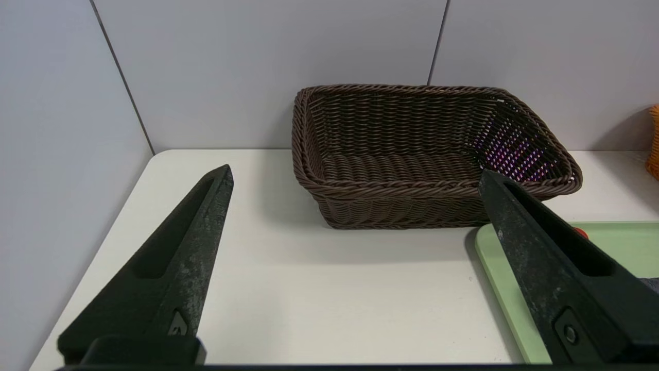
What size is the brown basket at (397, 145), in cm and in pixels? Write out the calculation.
Real span ≈ 29.4 cm
Edges: (293, 156), (570, 156)
Apparent span = 570 − 293 = 277 px
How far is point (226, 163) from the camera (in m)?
0.49
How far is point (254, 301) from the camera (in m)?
0.33
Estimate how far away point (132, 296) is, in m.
0.07
